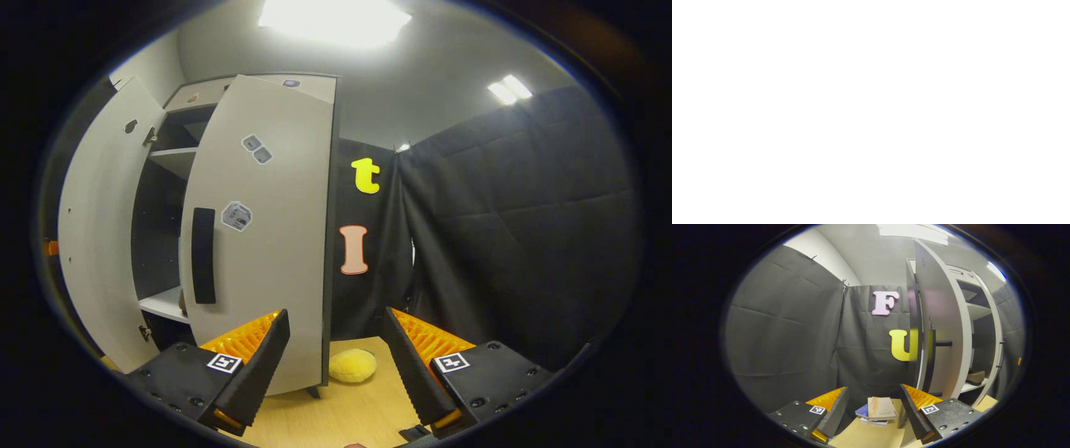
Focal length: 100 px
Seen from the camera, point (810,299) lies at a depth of 67.8 centimeters.
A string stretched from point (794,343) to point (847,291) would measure 87.9 centimeters.
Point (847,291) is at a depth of 107.8 centimeters.
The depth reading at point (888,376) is 89.2 centimeters.
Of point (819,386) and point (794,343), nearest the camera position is point (794,343).
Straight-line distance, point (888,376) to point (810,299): 106.8 centimeters.
